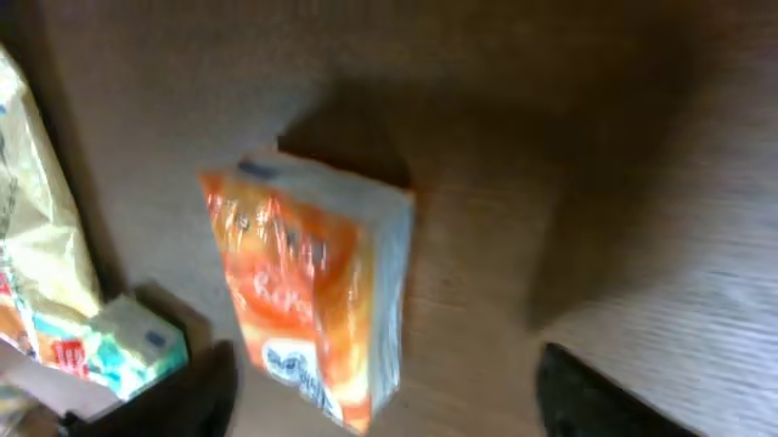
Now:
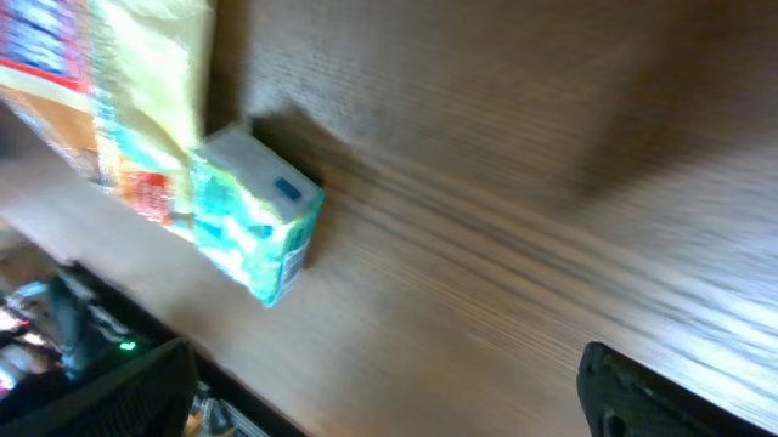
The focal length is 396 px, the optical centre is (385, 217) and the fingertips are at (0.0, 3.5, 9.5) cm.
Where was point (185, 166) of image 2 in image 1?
[86, 333]
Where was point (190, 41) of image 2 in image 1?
[67, 251]
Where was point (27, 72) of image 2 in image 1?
out of view
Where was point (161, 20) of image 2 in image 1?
[40, 243]
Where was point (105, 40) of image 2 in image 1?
[8, 261]
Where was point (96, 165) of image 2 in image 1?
[29, 343]
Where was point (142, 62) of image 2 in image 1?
[38, 269]
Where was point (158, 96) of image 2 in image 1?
[57, 286]
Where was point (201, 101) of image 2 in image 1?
[92, 284]
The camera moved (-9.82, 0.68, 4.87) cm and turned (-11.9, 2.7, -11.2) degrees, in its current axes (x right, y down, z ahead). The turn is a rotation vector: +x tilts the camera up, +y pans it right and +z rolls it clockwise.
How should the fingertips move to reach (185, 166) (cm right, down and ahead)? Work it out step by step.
In image 1: (86, 333)
Lens distortion: small
Corrected for the turn = (86, 333) rotated by (11.9, -2.7, 11.2) degrees = (54, 189)
Parallax in x = 54 - 185 = -131 px
Pixels from centre = 54 - 385 = -331 px
Depth = (focal length * move right - pixels from centre * move ahead) / parallax = (396 * (-9.82) - (-331) * 4.87) / (-131) = (-3888.72 - (-1611.97)) / (-131) = -2276.75 / (-131) = 17.4 cm
Right of the camera = (x - centre x) * depth / focal length = (185 - 385) * 17.4 / 396 = -8.8 cm
Down from the camera = (y - centre y) * depth / focal length = (166 - 217) * 17.4 / 396 = -2.2 cm
Offset = (right, down, depth) - fingertips = (-8.8, -2.2, 17.4) - (0.0, 3.5, 9.5) = (-8.8, -5.7, 7.9) cm
Between the fingers? no
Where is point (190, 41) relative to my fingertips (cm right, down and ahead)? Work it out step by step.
In image 1: (67, 251)
Lens distortion: small
Corrected for the turn = (67, 251) rotated by (11.9, -2.7, 11.2) degrees = (36, 100)
Parallax in x = 36 - 190 = -154 px
Pixels from centre = 36 - 385 = -349 px
Depth = (focal length * move right - pixels from centre * move ahead) / parallax = (396 * (-9.82) - (-349) * 4.87) / (-154) = (-3888.72 - (-1699.63)) / (-154) = -2189.09 / (-154) = 14.2 cm
Right of the camera = (x - centre x) * depth / focal length = (190 - 385) * 14.2 / 396 = -7.0 cm
Down from the camera = (y - centre y) * depth / focal length = (41 - 217) * 14.2 / 396 = -6.3 cm
Offset = (right, down, depth) - fingertips = (-7.0, -6.3, 14.2) - (0.0, 3.5, 9.5) = (-7.0, -9.8, 4.7) cm
Between the fingers? no
